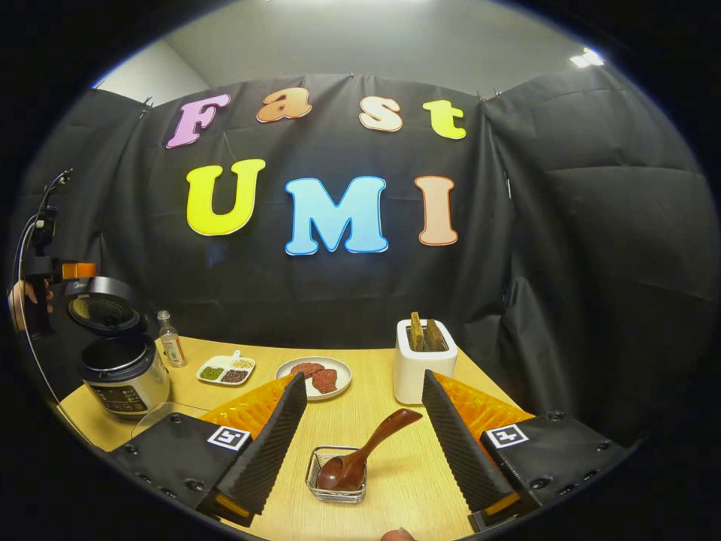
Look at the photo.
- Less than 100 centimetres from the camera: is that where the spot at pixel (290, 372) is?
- Yes
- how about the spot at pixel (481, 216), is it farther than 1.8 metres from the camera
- No
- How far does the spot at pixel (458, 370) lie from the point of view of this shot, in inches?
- 22 inches
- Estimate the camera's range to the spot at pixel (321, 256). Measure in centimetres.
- 83 centimetres
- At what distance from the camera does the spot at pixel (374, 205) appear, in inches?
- 33 inches
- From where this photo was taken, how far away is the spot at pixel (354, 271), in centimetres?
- 85 centimetres
